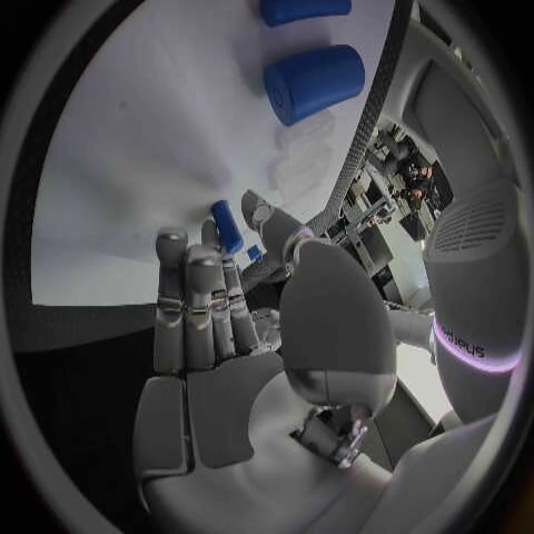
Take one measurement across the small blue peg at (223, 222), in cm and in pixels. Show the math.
True span ≈ 4.1 cm
Edge pixels: (215, 203), (236, 253)
Span in the image = √((236 − 215)² + (253 − 203)²) = 54 px
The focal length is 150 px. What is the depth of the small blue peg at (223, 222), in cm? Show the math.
Distance from the camera = focal length × true span ÷ span in the image = 150 × 4.1 ÷ 54 = 11.4 cm
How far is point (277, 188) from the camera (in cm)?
17.7
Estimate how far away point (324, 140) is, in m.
0.141
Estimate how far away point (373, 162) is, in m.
1.692
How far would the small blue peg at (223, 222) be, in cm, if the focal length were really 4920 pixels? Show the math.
Distance from the camera = focal length × true span ÷ span in the image = 4920 × 4.1 ÷ 54 = 373.6 cm
